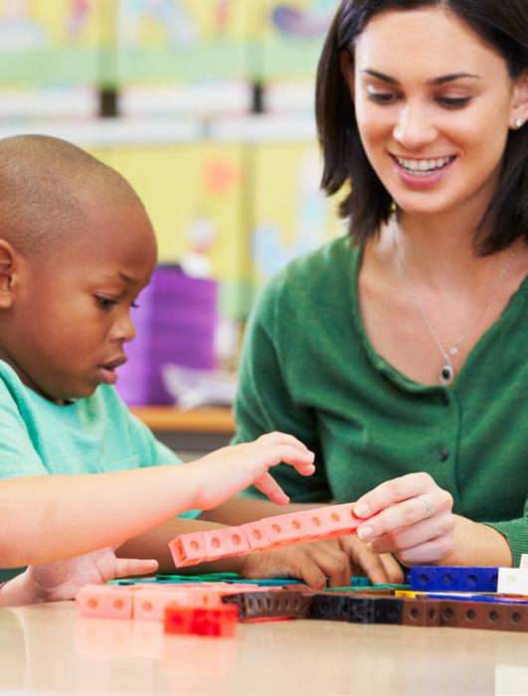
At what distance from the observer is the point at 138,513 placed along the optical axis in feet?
5.00

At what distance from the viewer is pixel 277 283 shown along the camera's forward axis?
272cm

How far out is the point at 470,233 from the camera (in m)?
2.59

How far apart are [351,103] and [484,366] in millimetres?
481

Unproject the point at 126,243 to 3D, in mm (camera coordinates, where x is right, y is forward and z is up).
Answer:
(-162, 2138, 124)

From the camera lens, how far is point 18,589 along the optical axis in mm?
1676

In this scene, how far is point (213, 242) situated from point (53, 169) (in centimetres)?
567

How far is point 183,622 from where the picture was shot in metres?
1.27

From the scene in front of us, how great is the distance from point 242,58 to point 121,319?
19.5 ft

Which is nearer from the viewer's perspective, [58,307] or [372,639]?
[372,639]

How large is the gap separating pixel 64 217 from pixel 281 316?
0.63m

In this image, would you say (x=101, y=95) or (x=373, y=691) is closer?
(x=373, y=691)

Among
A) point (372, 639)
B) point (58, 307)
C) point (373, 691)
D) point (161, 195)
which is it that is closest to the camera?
point (373, 691)

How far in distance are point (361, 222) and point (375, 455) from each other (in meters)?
0.38

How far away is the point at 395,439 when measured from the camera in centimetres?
247

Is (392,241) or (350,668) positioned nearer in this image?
(350,668)

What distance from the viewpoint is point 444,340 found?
8.44 feet

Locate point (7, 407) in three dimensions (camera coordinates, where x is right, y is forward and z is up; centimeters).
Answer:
(-26, 182, -6)

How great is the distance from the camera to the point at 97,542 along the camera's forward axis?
5.02 feet

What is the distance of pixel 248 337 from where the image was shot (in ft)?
8.99

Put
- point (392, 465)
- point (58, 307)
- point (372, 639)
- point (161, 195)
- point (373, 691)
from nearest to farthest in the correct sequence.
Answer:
1. point (373, 691)
2. point (372, 639)
3. point (58, 307)
4. point (392, 465)
5. point (161, 195)

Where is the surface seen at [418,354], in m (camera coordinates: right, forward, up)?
(0.22, 2.57, -0.01)

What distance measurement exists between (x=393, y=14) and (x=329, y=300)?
19.2 inches
